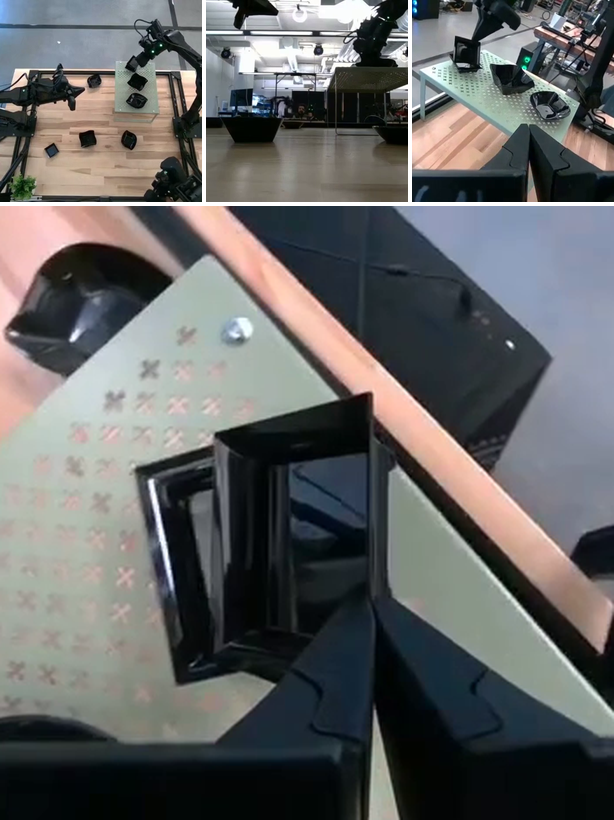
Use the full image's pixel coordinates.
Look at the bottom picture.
**How far would the fingers have to move in a straight line to touch the square plate at <261, 558>? No need to be exact.**
Approx. 2 in.

